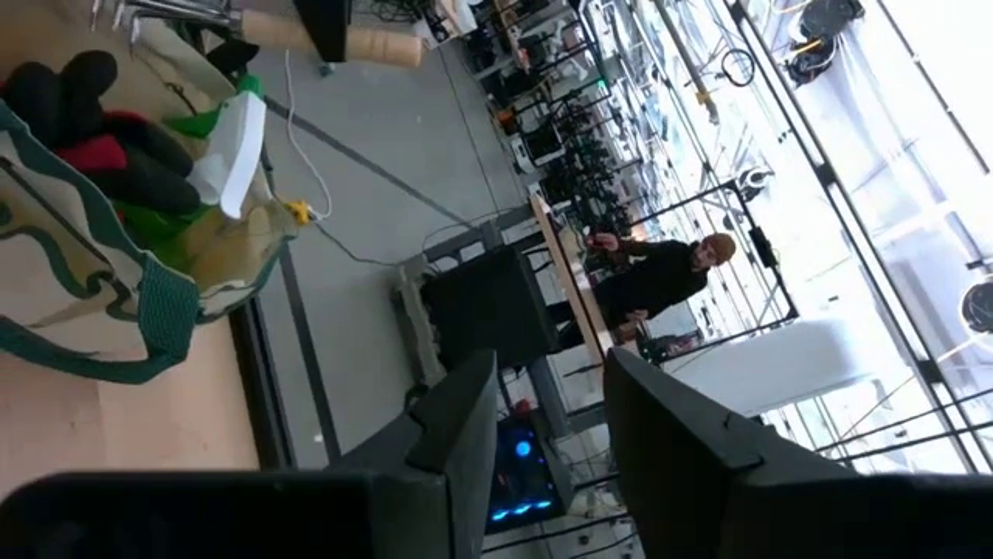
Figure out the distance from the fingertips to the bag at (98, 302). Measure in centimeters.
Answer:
24.4 centimeters
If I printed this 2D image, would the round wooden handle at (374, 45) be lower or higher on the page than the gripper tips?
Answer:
higher
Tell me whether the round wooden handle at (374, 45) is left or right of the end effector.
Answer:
left
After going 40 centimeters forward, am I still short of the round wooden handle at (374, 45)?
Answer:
nope
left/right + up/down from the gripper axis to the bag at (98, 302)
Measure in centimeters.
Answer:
20.6 centimeters left, 3.8 centimeters down
